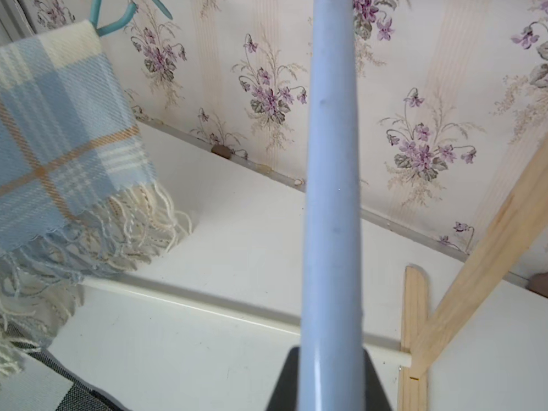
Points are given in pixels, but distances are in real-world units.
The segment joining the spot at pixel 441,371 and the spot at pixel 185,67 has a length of 0.532 metres.
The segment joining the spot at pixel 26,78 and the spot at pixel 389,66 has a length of 0.346 metres.
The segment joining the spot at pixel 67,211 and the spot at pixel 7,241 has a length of 0.054 metres.
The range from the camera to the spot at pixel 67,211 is 0.385 metres.
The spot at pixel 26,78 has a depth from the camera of 0.300 metres.
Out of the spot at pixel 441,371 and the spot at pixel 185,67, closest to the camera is the spot at pixel 441,371.
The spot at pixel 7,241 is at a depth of 0.381 metres.
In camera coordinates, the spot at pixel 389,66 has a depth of 0.406 metres.
